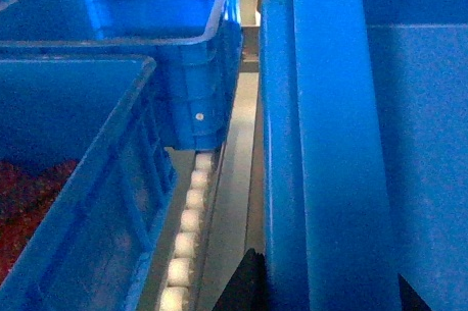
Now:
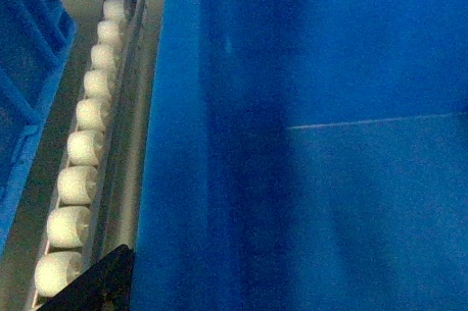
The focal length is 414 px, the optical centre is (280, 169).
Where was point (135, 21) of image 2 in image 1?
[218, 171]
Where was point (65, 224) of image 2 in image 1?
out of view
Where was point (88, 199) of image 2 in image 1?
out of view
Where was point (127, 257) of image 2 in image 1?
on the gripper
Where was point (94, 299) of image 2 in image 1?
on the gripper
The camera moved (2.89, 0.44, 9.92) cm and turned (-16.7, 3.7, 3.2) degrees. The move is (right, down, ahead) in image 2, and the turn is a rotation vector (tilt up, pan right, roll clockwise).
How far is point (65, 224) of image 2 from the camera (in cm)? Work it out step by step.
In image 1: out of view, so can't triangulate
Depth by eye ~ 28.7 cm
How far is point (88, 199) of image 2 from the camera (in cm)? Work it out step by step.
In image 1: out of view, so can't triangulate
Depth by eye ~ 31.0 cm
